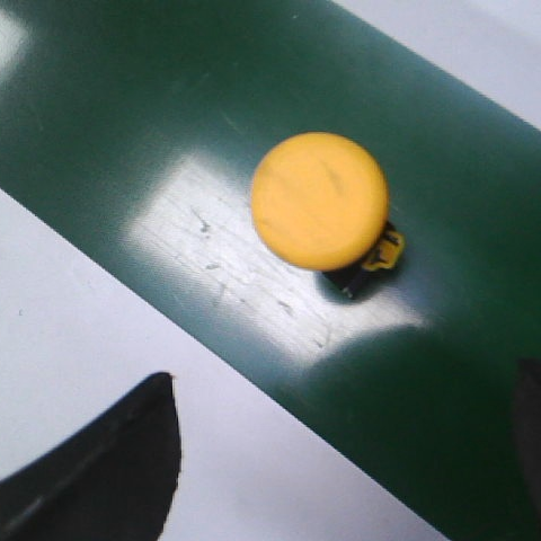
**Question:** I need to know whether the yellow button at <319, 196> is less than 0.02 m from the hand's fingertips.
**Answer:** No.

